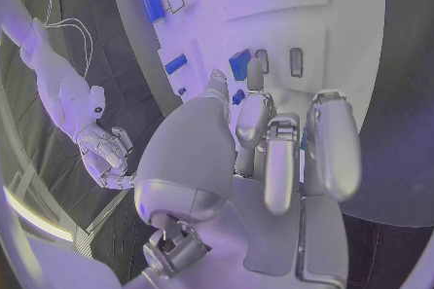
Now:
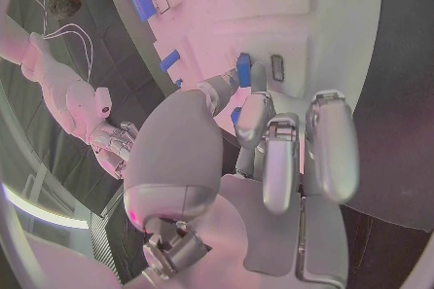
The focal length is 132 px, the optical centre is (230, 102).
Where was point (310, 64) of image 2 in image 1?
[328, 57]
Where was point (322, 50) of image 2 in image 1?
[338, 41]
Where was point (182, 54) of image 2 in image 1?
[189, 57]
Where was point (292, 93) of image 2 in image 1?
[310, 89]
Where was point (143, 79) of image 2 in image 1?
[140, 95]
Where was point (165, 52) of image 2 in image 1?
[171, 57]
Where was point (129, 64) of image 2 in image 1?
[128, 78]
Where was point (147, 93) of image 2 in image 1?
[143, 110]
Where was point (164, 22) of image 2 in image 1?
[173, 26]
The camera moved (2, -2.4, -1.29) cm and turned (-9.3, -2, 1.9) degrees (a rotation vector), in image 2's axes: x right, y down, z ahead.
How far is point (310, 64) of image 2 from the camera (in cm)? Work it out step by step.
Match in image 1: (328, 57)
Lens distortion: too large to triangulate
Estimated depth ~ 10.0 cm
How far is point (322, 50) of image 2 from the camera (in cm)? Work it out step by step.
Match in image 1: (338, 41)
Lens distortion: too large to triangulate
Estimated depth ~ 8.6 cm
